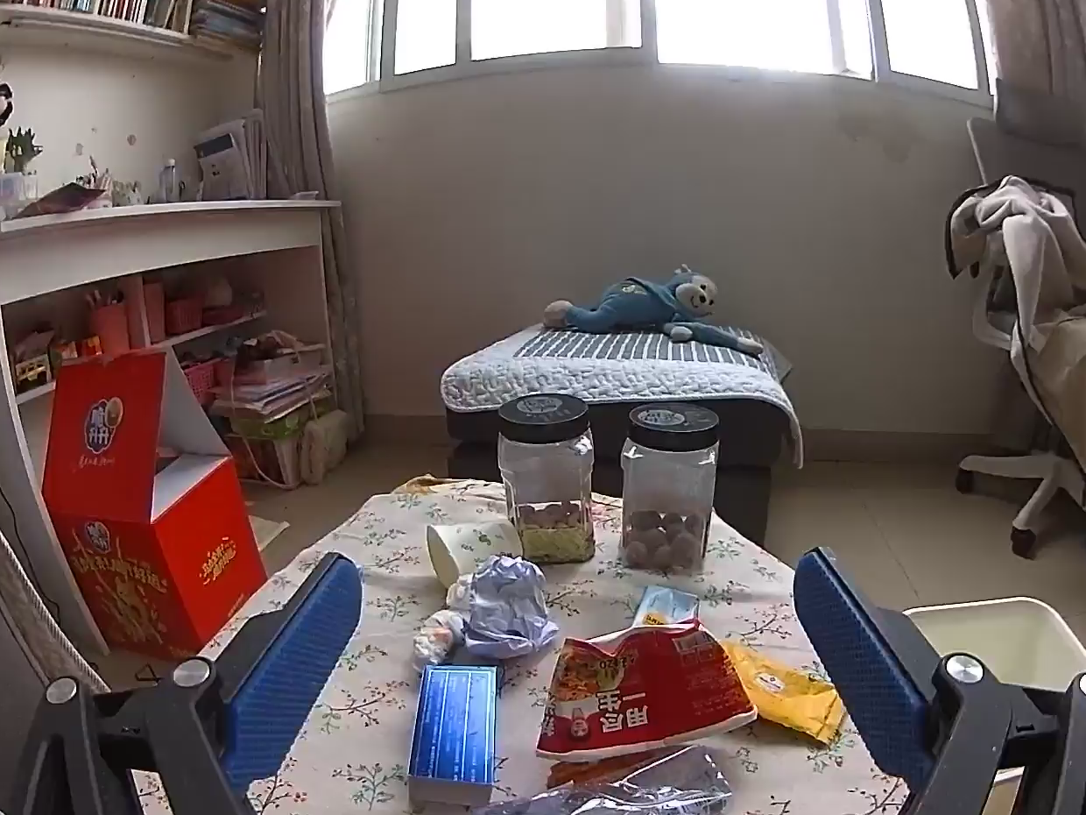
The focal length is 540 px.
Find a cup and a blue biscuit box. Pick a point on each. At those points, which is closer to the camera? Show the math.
Cup: at (454, 546), depth ≈ 50.8 cm
Blue biscuit box: at (454, 724), depth ≈ 31.3 cm
Comparison: 31.3 < 50.8
Closer to the camera: blue biscuit box
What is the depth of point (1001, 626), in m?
0.41
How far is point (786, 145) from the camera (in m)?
1.20
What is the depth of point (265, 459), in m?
1.29
